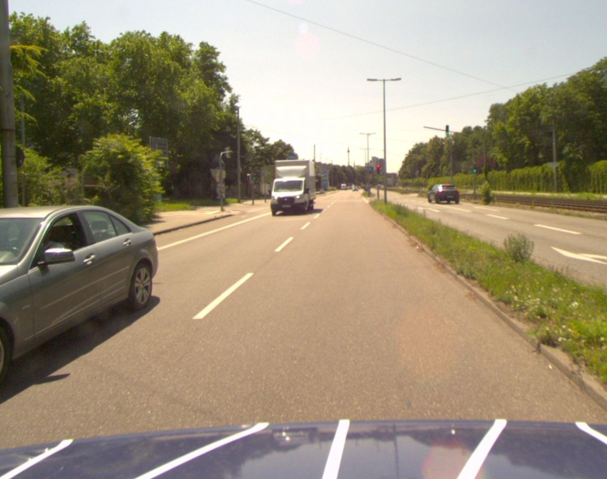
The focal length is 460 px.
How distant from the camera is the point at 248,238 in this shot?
627 inches

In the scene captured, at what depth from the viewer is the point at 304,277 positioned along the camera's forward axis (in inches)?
345

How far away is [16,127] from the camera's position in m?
13.6

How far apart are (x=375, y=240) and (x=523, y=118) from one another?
193 ft

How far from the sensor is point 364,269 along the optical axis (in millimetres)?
9307

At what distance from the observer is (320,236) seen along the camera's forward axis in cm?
1547

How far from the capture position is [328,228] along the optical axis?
18.0 metres

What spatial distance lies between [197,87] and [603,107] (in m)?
46.5

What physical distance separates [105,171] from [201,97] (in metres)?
33.7

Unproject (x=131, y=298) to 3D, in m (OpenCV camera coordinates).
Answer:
(-2.13, 0.71, 6.18)

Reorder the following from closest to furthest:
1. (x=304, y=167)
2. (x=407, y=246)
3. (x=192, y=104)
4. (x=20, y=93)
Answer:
(x=407, y=246) < (x=20, y=93) < (x=304, y=167) < (x=192, y=104)

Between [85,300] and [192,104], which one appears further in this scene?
[192,104]

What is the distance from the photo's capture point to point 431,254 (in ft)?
31.9

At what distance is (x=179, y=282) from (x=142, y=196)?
45.2ft

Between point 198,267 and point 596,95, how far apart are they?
49.6 meters

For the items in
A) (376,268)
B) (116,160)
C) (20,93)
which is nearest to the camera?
(376,268)

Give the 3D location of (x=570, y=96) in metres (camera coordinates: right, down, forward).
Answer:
(26.68, -14.23, 42.51)

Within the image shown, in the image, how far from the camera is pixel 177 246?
48.4 feet

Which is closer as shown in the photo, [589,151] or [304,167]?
[304,167]

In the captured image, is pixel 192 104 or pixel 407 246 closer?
pixel 407 246

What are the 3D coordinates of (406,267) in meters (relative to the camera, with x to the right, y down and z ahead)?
(2.02, 0.51, 8.87)

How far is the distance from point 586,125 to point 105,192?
141 feet

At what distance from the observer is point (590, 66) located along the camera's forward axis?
45.6 metres
